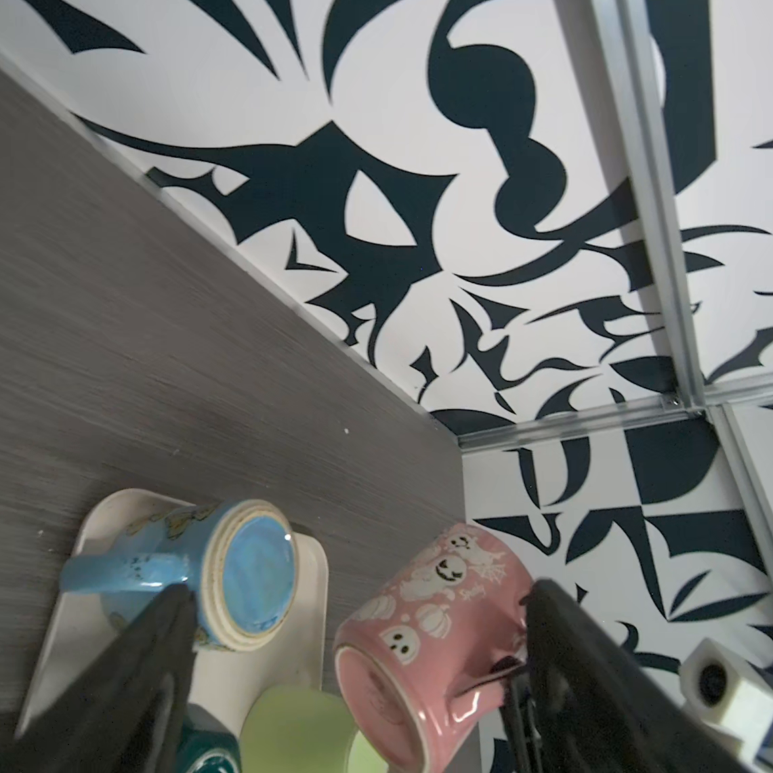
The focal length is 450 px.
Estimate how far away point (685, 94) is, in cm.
38.5
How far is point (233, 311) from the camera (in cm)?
49.9
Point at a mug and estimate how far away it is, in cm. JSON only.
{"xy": [423, 643], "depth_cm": 24.9}
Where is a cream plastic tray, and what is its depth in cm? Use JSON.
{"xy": [234, 677], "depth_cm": 39.1}
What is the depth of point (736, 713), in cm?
21.8
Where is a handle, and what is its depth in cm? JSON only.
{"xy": [93, 572], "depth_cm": 25.8}
